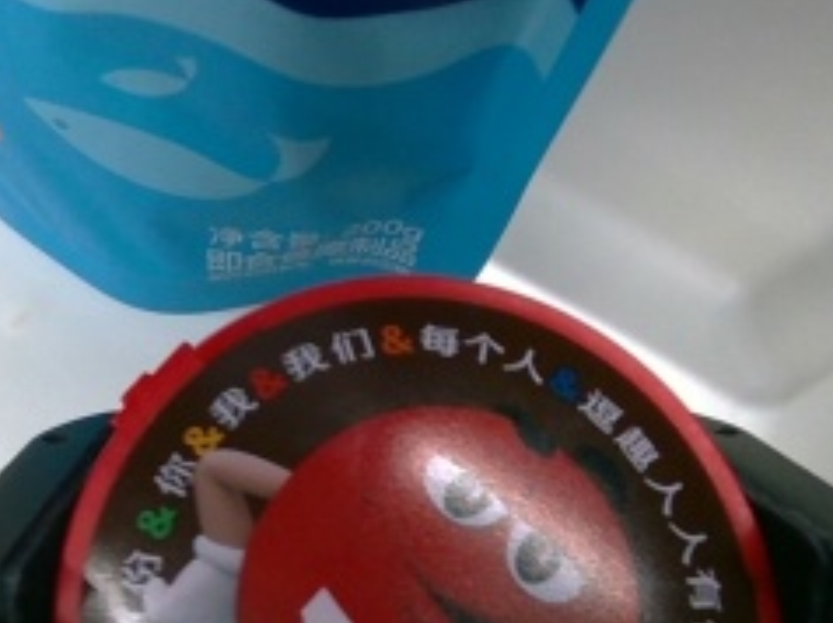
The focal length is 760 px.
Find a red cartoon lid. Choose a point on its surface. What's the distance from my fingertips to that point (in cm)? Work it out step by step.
Where the fingertips would meet: at (377, 450), depth: about 11.2 cm
Red cartoon lid: at (418, 607), depth: about 6.7 cm
Forward = object depth - fingertip depth = 6.7 - 11.2 = -4.5 cm
Right of the fingertips: about 0.0 cm
Down from the fingertips: about 1.1 cm
Straight-line distance = sqrt(forward^2 + right^2 + down^2) = sqrt((-4.5)^2 + 0.0^2 + 1.1^2) = 4.6 cm
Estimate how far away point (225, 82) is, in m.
0.087
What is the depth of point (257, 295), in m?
0.146
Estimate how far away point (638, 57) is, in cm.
12.9
